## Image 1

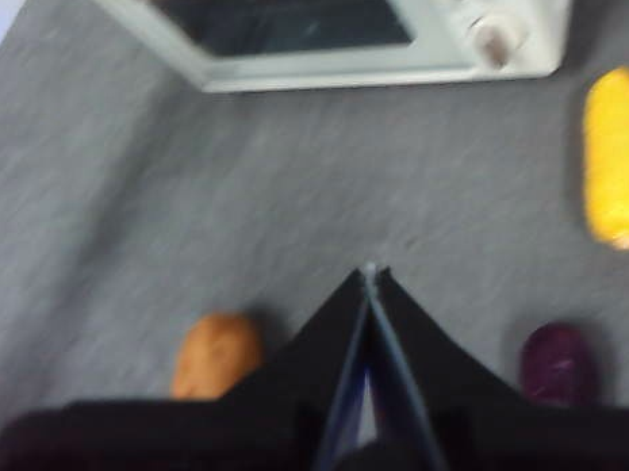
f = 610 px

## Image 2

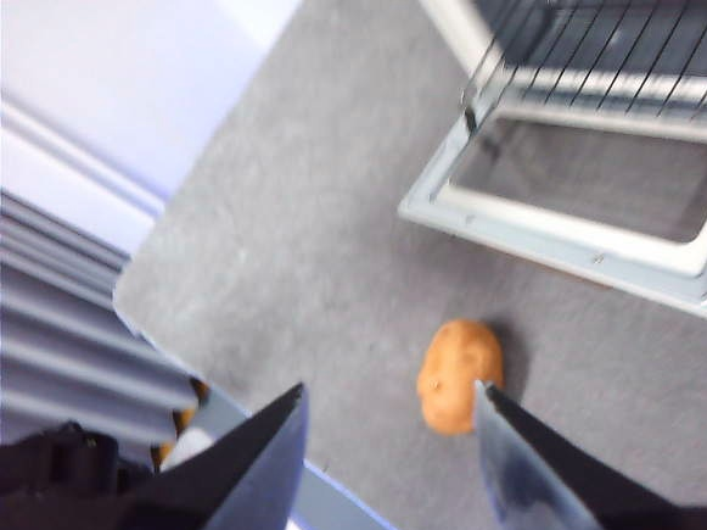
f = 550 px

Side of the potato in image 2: right.
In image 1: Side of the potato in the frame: left.
